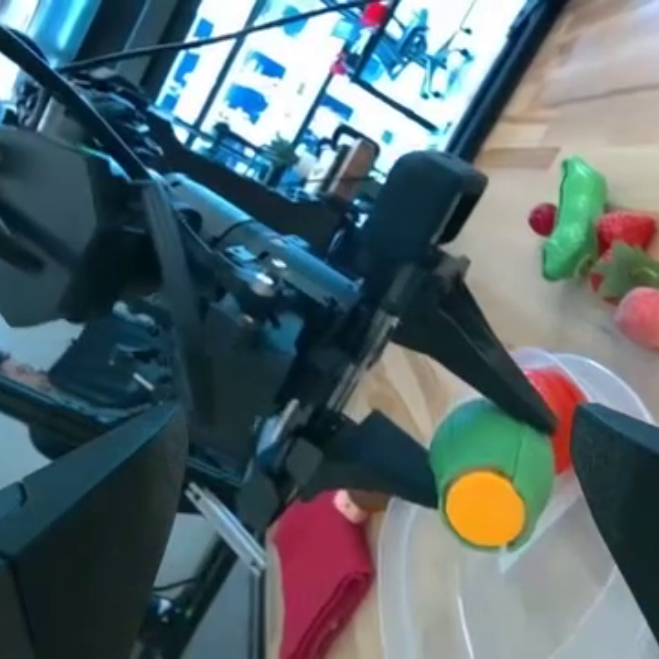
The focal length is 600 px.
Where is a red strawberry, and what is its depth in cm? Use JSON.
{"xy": [625, 227], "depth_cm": 34.4}
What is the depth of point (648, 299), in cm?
29.8
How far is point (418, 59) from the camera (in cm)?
373.2
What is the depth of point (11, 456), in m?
3.56
